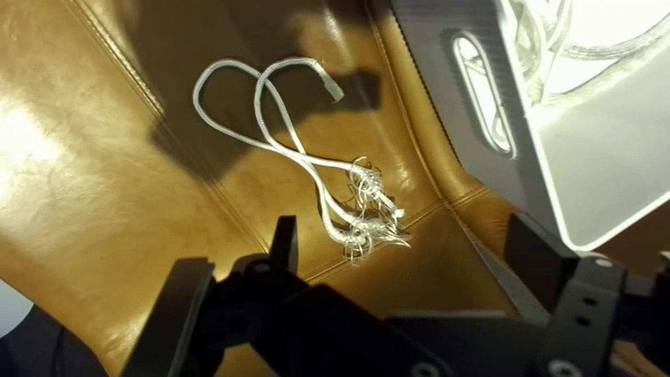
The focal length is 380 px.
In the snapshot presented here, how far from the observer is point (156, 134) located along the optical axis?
359mm

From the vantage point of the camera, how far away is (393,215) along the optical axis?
1.407 feet

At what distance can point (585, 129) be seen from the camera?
414 mm

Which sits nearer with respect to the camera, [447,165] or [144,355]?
[144,355]

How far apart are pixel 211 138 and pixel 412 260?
239 mm

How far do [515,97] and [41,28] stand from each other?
1.178 feet

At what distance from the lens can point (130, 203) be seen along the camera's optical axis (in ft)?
1.235

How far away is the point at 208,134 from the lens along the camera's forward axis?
0.371 m

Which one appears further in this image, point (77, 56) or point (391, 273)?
point (391, 273)

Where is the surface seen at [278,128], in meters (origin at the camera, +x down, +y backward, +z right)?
(-0.061, -0.384, -0.056)

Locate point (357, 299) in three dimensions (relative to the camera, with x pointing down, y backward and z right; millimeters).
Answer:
(118, -409, 25)

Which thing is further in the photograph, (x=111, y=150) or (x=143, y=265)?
(x=143, y=265)

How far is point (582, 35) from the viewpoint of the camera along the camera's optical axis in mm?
404

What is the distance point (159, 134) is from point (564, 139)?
0.417 meters

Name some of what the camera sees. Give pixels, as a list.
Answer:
- white cord (301, 156)

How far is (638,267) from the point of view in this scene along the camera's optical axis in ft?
1.133

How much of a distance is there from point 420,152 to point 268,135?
0.170 meters

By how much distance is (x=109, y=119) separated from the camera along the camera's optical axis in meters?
0.344
